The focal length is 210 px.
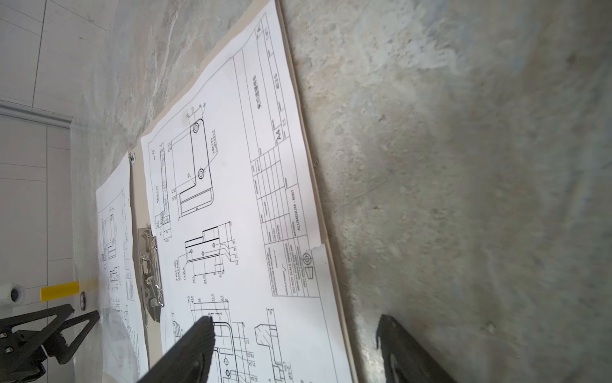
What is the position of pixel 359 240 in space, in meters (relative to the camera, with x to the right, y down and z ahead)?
(0.030, 0.018, 0.105)

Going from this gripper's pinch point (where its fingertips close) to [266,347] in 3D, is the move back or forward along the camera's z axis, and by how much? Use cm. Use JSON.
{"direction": "forward", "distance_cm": 4.6}

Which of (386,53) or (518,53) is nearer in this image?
(518,53)

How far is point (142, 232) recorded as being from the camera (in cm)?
27.4

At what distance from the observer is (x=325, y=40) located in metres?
0.118

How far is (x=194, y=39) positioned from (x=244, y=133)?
12.2 cm

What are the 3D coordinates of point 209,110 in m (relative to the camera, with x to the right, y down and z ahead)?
(-0.077, -0.074, 0.187)

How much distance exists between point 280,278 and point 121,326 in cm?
33.6

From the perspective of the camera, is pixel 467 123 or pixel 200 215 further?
pixel 200 215

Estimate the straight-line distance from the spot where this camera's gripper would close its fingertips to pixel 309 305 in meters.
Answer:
0.028

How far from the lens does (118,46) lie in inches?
13.86

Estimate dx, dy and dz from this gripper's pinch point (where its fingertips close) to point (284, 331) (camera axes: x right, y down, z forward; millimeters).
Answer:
(-7, 24, 37)

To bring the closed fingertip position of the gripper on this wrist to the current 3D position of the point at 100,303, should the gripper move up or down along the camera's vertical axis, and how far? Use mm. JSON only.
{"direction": "down", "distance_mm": 123}

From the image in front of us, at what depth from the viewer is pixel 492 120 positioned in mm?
76

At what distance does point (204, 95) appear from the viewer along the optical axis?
192mm

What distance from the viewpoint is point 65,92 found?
56.1 cm

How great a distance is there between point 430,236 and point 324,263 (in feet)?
0.171

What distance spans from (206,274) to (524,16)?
22.3cm

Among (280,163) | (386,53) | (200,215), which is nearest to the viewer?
(386,53)

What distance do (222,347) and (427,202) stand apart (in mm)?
175

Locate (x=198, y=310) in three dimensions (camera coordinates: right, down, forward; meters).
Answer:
(-0.087, 0.089, 0.190)

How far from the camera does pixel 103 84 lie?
412 mm

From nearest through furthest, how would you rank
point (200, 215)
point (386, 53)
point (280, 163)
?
point (386, 53)
point (280, 163)
point (200, 215)

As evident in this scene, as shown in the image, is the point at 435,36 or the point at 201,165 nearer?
the point at 435,36

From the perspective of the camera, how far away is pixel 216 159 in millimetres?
179

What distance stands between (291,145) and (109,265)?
413 mm

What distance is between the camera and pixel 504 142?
74 mm
